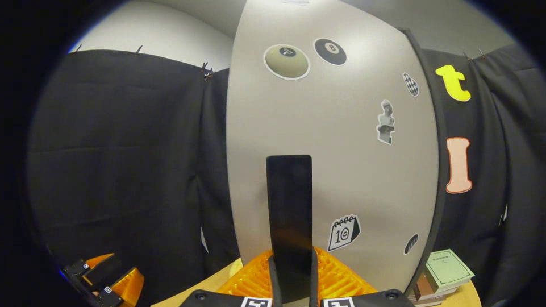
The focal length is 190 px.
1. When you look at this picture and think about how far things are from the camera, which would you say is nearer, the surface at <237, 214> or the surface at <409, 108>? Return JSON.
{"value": "surface at <237, 214>"}
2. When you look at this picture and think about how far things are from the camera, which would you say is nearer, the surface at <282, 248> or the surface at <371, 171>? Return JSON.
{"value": "surface at <282, 248>"}
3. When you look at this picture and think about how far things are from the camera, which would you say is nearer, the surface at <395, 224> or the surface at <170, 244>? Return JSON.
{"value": "surface at <395, 224>"}
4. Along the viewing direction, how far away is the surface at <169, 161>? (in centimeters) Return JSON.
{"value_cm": 65.3}
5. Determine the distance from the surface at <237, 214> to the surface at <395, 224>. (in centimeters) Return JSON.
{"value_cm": 19.5}
